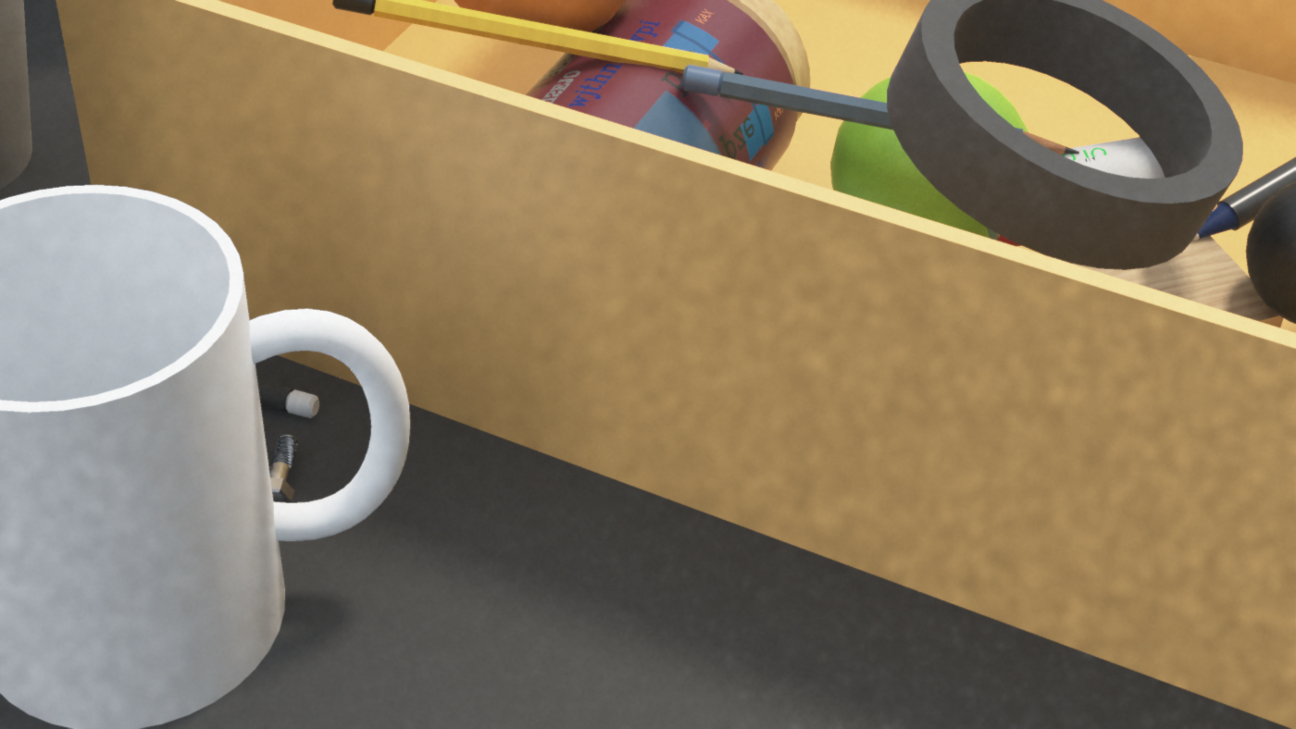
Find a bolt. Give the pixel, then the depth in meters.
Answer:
(282, 468), 0.575 meters

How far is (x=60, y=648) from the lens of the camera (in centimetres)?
49.3

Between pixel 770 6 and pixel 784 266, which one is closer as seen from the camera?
pixel 784 266

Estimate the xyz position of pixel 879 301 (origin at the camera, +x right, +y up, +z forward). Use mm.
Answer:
(57, 16, 501)

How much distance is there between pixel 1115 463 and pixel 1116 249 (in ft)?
0.21

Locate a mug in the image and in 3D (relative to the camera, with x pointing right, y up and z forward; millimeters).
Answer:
[150, 463], at (-113, -22, 460)

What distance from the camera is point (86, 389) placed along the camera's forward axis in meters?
0.54

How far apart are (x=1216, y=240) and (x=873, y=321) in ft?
0.71

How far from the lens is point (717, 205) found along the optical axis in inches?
19.90

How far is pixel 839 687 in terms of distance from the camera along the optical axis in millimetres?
532

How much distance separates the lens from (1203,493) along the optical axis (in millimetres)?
492

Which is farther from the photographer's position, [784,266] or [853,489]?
[853,489]

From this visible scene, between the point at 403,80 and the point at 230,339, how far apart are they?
97 mm

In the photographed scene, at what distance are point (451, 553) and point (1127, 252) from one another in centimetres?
20.0

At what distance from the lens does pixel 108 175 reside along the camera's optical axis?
0.60 meters

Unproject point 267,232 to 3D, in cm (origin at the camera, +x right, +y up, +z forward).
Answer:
(-11.0, 3.8, 58.8)

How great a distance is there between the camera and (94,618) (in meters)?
0.49

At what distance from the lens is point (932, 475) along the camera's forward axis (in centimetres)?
52.9
